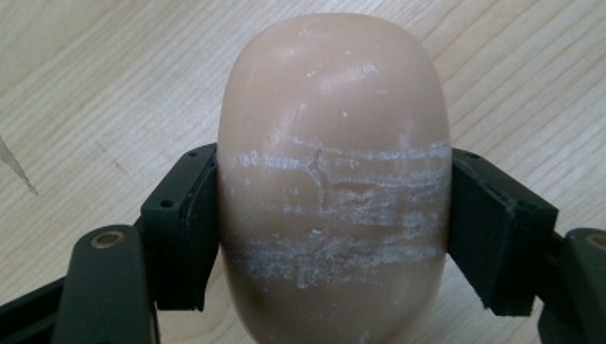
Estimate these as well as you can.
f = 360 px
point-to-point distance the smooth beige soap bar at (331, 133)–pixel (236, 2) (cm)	8.8
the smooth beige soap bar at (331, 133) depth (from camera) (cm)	6.9
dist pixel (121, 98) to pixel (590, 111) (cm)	17.5
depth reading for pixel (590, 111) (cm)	13.2
